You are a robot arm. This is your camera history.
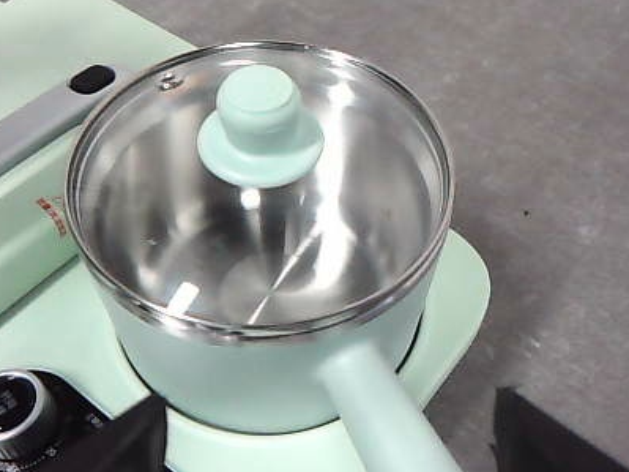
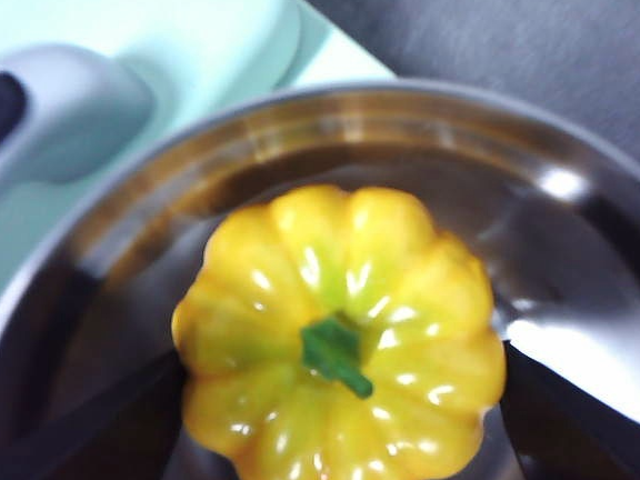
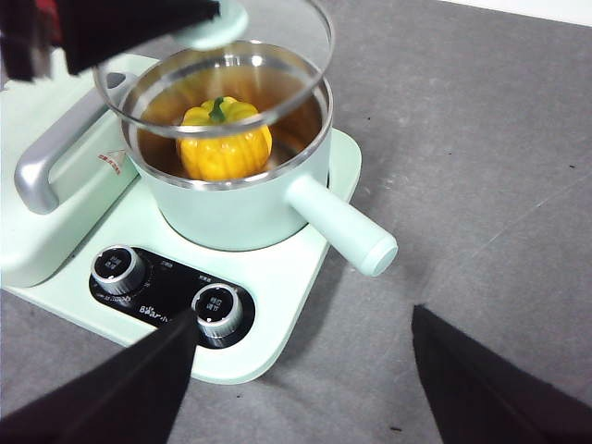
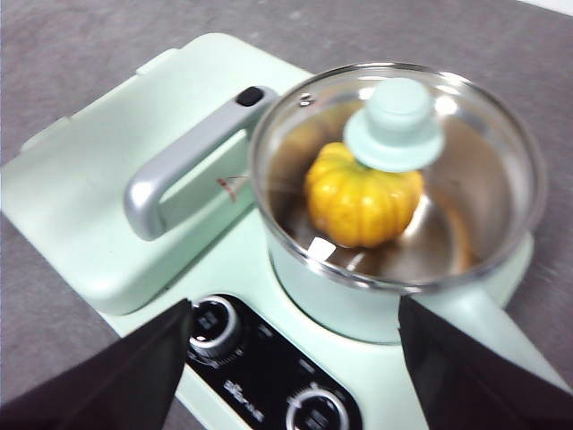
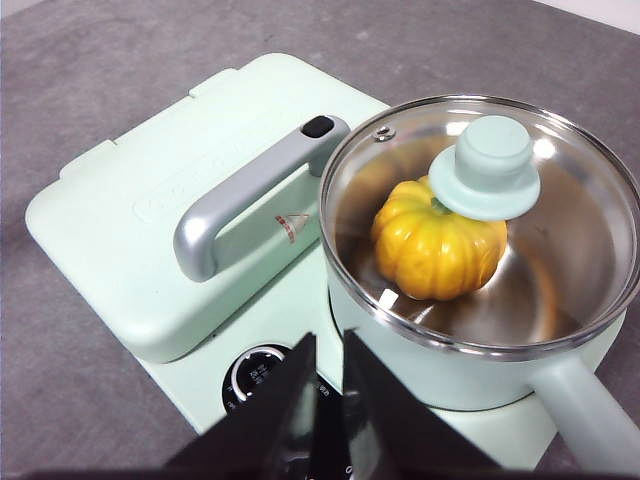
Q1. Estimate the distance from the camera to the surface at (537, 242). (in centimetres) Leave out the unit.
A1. 27.1

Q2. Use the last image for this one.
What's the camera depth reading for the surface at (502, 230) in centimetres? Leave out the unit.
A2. 26.7

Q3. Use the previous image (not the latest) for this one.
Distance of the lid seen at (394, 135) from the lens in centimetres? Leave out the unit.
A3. 19.3

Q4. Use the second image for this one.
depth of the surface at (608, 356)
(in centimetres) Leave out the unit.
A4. 14.4

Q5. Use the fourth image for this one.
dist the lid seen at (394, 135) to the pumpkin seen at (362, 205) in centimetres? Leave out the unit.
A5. 7.4

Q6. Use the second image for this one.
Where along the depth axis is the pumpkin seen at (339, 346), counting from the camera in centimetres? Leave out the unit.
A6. 10.1

